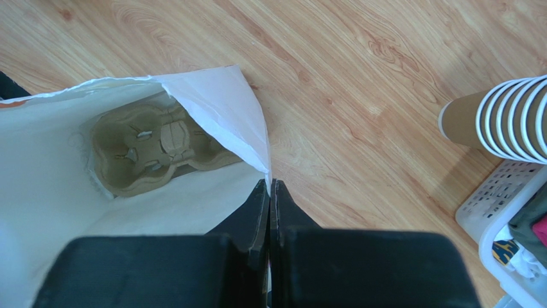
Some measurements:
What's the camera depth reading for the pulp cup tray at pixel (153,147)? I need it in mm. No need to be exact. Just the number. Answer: 332
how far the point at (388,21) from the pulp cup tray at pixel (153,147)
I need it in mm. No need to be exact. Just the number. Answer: 356
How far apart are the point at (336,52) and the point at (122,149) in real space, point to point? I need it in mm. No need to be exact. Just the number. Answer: 306
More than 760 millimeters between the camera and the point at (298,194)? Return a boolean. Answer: False
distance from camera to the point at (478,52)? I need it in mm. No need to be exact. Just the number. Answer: 391
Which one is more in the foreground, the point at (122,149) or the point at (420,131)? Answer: point at (122,149)
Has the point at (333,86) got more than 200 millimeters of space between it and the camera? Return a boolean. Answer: True
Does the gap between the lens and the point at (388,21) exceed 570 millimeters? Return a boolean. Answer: False
